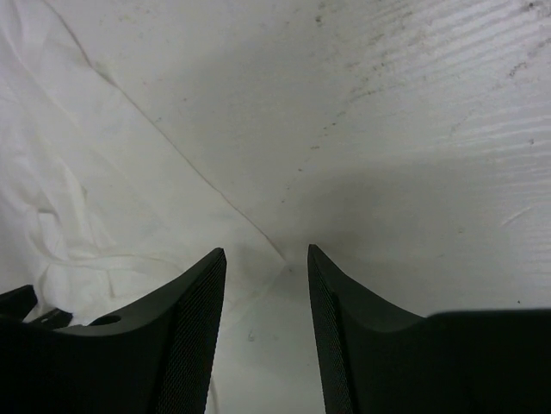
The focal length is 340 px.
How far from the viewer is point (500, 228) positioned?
0.121 meters

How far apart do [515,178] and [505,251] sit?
0.087 feet

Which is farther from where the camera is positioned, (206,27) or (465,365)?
(206,27)

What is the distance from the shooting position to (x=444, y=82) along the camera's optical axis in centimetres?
11.8

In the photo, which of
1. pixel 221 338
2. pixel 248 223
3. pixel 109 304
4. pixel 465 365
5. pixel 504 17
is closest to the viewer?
pixel 465 365

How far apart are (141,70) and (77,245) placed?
13.1 cm

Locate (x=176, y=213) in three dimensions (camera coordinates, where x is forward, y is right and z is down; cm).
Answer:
(18.5, -5.5, 0.2)

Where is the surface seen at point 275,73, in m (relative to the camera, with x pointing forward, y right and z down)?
(0.143, 0.000, -0.058)

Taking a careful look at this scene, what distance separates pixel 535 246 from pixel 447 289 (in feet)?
0.111

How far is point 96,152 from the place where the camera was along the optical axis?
0.658ft

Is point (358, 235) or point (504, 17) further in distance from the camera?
point (358, 235)

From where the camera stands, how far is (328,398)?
10.3 cm

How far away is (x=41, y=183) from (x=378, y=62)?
0.229 metres

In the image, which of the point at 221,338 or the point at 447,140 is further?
the point at 221,338

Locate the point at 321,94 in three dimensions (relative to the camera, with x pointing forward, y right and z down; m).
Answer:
(0.137, 0.018, -0.047)

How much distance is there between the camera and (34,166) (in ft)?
0.755

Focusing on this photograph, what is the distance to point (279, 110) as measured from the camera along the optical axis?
0.480 ft

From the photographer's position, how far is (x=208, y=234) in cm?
17.9

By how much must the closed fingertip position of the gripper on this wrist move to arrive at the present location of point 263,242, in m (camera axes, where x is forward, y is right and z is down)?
(0.017, -0.001, -0.003)

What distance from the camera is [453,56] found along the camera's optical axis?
115mm

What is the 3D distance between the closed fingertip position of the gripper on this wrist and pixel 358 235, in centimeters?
4.1

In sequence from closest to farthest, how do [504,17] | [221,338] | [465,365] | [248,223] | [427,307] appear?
1. [465,365]
2. [504,17]
3. [427,307]
4. [248,223]
5. [221,338]

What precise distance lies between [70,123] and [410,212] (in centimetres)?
20.0

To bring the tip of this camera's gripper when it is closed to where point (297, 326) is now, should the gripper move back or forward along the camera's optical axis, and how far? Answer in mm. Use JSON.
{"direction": "forward", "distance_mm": 20}

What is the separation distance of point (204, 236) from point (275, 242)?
4.2cm

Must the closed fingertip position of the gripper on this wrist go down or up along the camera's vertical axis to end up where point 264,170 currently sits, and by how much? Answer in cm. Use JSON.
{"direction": "up", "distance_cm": 3.7}

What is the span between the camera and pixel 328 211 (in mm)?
148
